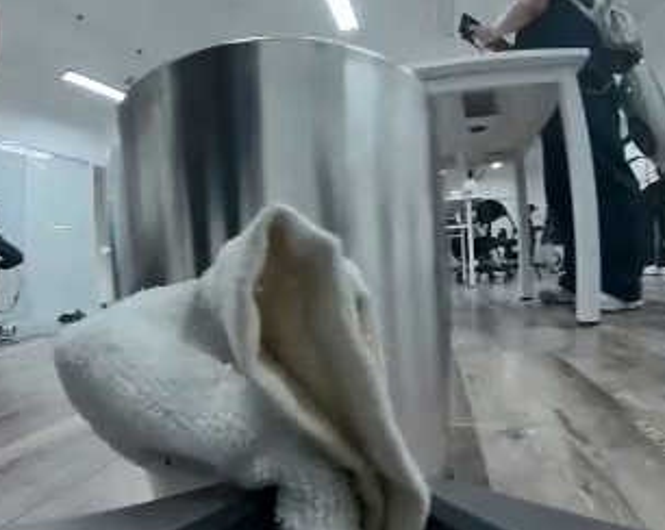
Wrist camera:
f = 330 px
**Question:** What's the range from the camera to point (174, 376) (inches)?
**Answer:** Somewhere near 3.1 inches.

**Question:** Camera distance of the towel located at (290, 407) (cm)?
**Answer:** Close to 7.5 centimeters.

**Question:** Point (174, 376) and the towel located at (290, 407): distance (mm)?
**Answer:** About 32 millimeters, straight-line.

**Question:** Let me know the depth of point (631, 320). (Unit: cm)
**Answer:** Point (631, 320) sits about 73.0 centimeters away.

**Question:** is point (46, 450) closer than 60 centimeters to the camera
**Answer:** Yep

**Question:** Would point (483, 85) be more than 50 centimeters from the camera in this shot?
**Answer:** Yep

